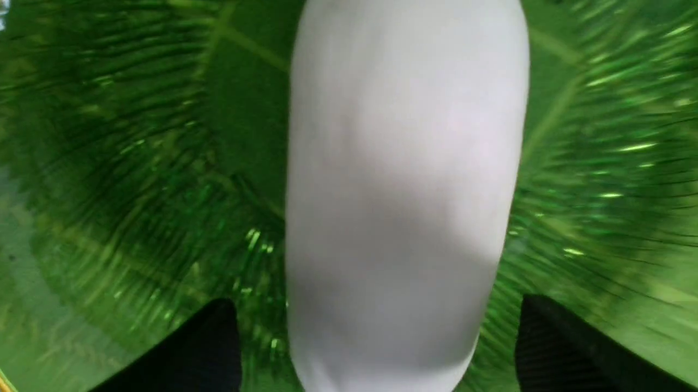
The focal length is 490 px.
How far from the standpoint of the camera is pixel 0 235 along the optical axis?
0.133m

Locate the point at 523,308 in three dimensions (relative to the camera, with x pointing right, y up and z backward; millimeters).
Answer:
(37, -24, -113)

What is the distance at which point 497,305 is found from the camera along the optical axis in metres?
0.149

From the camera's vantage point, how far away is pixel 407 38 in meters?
0.099

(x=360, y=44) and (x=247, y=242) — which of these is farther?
(x=247, y=242)

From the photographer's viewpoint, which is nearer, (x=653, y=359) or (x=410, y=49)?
(x=410, y=49)

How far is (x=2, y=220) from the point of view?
0.133 metres

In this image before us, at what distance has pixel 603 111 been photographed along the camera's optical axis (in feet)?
0.432

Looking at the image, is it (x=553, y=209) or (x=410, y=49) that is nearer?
(x=410, y=49)

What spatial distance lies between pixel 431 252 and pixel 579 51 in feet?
0.217

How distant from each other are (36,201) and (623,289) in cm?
16.7

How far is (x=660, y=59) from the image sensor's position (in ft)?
0.414

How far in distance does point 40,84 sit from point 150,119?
0.029 m

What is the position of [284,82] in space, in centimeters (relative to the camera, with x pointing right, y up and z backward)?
(-2.1, 3.4, -13.8)

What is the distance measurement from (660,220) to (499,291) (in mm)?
47

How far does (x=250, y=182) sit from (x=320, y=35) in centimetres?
5.7

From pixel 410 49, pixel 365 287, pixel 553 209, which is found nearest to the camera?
pixel 410 49

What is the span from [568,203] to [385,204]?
61 mm

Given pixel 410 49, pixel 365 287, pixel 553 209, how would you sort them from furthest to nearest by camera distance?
pixel 553 209
pixel 365 287
pixel 410 49

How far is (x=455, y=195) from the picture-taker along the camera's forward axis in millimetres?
109

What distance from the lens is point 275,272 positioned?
6.08 inches

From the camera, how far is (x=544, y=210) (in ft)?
0.463

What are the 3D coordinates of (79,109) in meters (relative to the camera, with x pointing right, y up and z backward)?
(-0.079, 0.027, -0.140)
